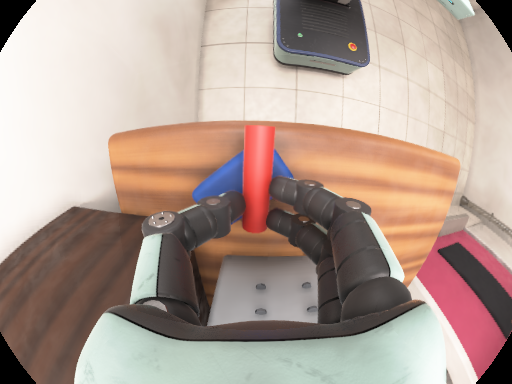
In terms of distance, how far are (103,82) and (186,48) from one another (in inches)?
23.11

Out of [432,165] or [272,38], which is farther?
[272,38]

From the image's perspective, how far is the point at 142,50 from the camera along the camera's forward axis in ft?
1.107

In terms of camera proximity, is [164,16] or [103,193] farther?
[164,16]

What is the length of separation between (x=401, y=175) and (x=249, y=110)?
90.2 cm

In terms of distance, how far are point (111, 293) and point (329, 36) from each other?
104.6 centimetres

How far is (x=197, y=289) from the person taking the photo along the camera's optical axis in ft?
0.759

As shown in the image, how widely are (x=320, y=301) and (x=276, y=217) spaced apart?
0.268 feet

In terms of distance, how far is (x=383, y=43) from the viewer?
2.258 ft

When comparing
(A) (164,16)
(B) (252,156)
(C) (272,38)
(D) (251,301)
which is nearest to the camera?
(B) (252,156)

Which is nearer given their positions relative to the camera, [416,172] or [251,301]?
[251,301]

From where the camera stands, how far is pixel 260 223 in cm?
15.0

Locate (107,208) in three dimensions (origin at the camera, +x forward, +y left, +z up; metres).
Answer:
(0.324, 0.366, -0.041)

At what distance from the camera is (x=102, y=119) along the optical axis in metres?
0.276

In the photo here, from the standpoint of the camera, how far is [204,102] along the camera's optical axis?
919 mm

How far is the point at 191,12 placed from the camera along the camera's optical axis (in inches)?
20.79

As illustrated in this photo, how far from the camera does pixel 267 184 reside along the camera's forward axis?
0.139 m

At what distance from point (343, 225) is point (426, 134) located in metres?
1.678

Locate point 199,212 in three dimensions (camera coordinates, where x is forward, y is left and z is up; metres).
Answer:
(0.109, 0.036, -0.013)

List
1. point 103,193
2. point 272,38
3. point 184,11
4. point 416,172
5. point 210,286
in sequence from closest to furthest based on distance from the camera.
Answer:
point 416,172
point 210,286
point 103,193
point 184,11
point 272,38

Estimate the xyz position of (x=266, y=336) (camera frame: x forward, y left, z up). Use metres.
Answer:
(0.025, -0.002, -0.027)

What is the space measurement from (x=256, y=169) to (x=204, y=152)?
0.290 ft

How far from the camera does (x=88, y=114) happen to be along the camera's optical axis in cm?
22.8
